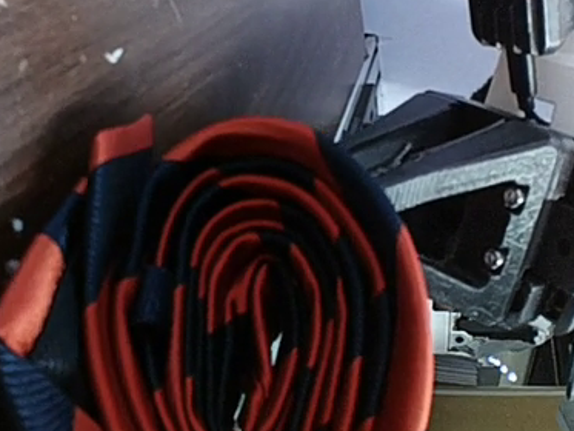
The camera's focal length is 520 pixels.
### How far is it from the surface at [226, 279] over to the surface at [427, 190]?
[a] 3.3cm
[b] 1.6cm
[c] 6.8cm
c

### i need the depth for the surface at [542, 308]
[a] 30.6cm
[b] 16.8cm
b

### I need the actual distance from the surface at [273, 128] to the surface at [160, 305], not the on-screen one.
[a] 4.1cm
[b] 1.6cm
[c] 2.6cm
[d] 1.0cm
a

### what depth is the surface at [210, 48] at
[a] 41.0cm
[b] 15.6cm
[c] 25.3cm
b

